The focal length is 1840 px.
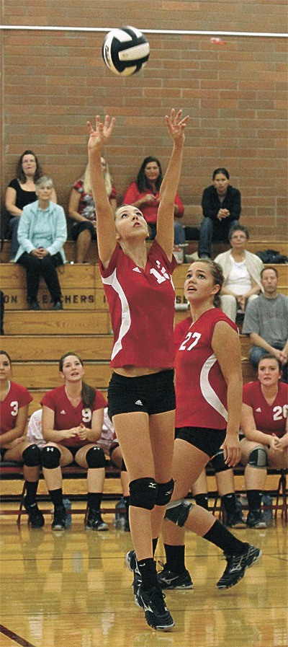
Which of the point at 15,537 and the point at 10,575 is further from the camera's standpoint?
the point at 15,537

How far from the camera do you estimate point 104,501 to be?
573 inches

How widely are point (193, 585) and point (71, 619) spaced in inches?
56.7

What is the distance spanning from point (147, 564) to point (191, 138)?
14.0 m

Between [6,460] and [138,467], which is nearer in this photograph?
[138,467]

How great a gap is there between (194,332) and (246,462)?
4.99m

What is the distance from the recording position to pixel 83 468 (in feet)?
43.4

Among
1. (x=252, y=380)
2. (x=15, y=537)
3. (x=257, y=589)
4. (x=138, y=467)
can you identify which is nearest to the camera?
(x=138, y=467)

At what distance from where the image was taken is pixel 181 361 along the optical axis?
8.33m

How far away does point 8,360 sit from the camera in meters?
13.6

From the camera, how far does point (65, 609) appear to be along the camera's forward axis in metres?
7.73

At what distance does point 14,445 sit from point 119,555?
2888 millimetres

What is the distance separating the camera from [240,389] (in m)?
7.99

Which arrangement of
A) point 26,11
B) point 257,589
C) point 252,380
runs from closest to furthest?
point 257,589 < point 252,380 < point 26,11

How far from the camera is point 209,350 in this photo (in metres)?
8.24

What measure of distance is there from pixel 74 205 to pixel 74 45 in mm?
1955

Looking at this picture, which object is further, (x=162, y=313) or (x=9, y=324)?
(x=9, y=324)

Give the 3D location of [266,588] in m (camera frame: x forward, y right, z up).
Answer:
(8.51, 0.56, -1.22)

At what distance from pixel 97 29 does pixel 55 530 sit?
885 centimetres

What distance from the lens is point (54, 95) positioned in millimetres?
20304

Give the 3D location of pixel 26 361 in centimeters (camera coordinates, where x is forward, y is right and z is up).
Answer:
(1642, -105, -33)

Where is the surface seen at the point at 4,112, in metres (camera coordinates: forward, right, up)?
(19.96, -1.51, 2.29)

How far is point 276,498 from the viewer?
1432cm
